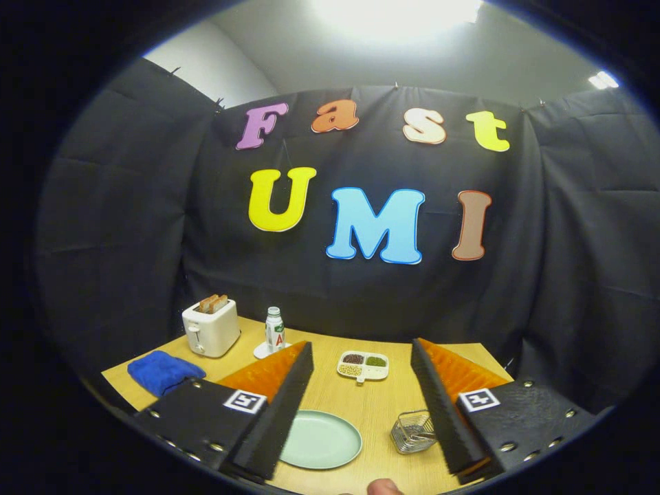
Q: Estimate how far from the lens the spot at [243, 155] is.
A: approx. 40.0 in
Q: Looking at this photo, what's the depth of the spot at [370, 342]?
A: approx. 31.7 in
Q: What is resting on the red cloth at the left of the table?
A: The cloth is blue, with nothing on it.
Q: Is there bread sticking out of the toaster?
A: Yes, there is.
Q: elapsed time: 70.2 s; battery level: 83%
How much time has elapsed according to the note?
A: The elapsed time is 70.2 s.
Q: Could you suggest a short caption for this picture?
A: Gripper over a table beneath colourful letters
